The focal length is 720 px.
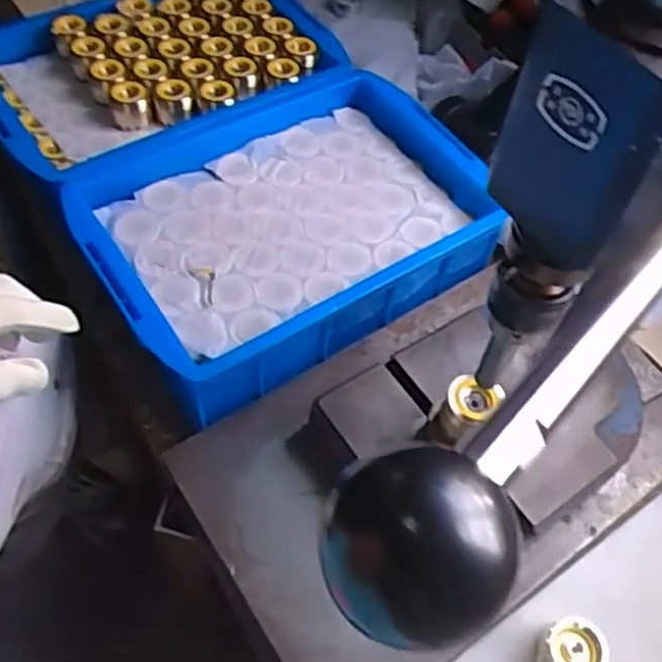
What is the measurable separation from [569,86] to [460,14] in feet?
2.063

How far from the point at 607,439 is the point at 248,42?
528 millimetres

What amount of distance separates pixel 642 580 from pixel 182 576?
0.562 m

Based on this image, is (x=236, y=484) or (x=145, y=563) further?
(x=145, y=563)

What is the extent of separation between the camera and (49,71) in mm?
738

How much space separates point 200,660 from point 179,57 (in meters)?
0.696

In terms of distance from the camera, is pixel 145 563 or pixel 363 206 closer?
pixel 363 206

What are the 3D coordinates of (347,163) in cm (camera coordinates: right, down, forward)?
(1.6, -16.8, 71.3)

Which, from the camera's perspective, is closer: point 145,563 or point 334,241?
point 334,241

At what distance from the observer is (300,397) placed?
63.2cm

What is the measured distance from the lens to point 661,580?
0.573 meters

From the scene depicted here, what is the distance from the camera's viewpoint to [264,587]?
1.745ft

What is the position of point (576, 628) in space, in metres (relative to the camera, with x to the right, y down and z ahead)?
(0.176, 0.213, 0.521)

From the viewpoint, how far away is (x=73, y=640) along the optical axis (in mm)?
897

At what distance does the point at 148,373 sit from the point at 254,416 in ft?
0.313

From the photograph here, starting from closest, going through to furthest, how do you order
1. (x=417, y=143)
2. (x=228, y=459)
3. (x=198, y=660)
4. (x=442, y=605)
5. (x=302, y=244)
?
(x=442, y=605) < (x=228, y=459) < (x=302, y=244) < (x=417, y=143) < (x=198, y=660)

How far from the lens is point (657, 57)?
0.755 ft

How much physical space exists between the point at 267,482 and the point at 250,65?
16.65 inches

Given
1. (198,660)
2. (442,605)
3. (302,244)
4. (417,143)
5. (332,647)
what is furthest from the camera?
(198,660)

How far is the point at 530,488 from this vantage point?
532 mm

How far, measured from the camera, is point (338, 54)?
0.764 m

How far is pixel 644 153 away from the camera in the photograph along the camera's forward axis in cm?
24.8

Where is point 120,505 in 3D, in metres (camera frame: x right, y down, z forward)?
(-0.267, 0.221, 0.931)
